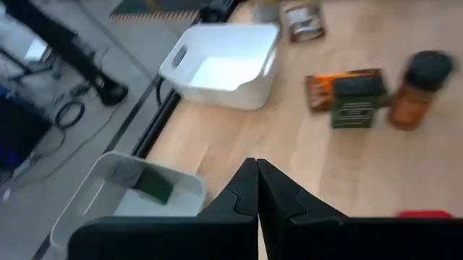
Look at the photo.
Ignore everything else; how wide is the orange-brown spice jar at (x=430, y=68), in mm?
38 millimeters.
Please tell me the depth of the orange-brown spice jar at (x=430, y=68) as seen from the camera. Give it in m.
0.250 meters.
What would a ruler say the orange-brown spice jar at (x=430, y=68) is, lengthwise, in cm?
10.9 centimeters.
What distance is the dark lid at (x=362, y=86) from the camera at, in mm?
289 millimeters.
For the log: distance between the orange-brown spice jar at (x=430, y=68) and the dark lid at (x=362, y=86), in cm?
6.6 centimeters.
